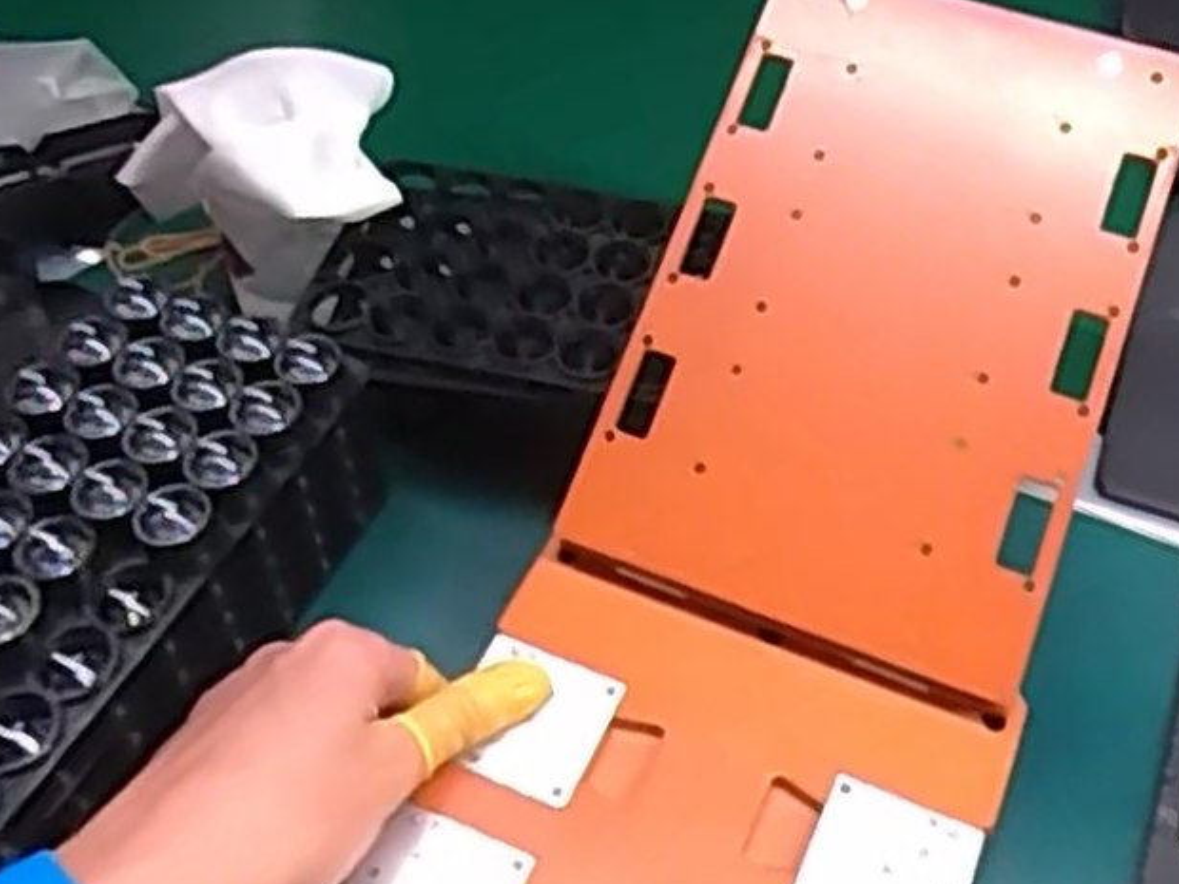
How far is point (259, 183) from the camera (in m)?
0.501
